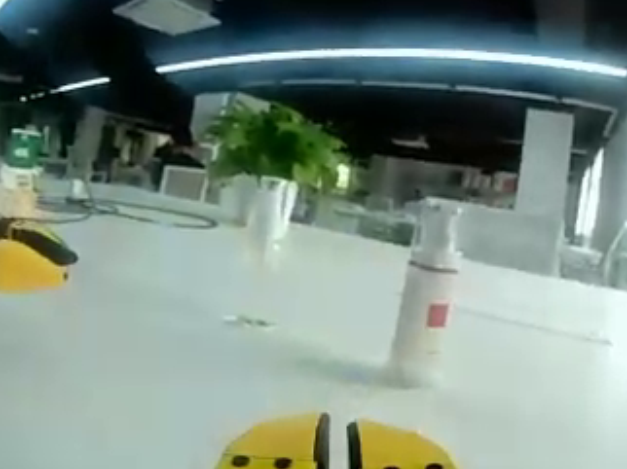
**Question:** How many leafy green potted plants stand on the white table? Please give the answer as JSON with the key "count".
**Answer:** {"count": 1}

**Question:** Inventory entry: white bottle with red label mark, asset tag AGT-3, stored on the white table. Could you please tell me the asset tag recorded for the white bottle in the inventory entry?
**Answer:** The asset tag recorded for the white bottle is AGT-3.

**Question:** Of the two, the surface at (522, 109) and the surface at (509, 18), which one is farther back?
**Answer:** The surface at (522, 109) is the more distant one.

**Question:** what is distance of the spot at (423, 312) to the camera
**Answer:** Close to 0.249 m.

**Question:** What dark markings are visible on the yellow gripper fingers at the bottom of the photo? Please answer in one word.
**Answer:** Dots

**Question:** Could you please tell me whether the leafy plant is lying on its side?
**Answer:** No, the leafy plant is standing upright.

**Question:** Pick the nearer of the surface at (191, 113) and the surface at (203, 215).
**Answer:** The surface at (203, 215) is closer.

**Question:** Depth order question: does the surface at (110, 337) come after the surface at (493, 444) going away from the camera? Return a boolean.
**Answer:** True

